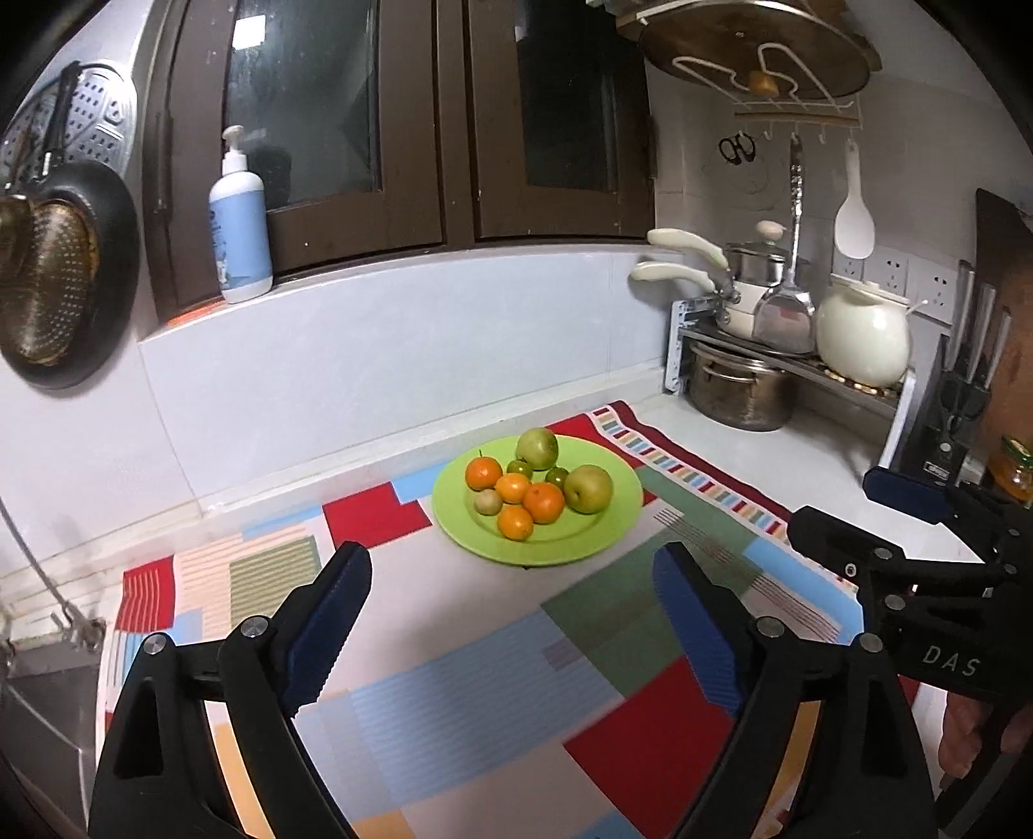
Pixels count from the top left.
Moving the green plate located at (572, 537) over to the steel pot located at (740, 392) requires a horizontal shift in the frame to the right.
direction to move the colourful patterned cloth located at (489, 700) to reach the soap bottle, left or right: left
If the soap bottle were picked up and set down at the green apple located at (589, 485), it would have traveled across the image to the right.
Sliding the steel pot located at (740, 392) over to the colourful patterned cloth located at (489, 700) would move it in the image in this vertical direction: down.
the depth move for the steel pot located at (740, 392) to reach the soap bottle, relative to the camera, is closer
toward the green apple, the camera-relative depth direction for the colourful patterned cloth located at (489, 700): farther
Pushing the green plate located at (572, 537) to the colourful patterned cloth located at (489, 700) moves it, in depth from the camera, closer
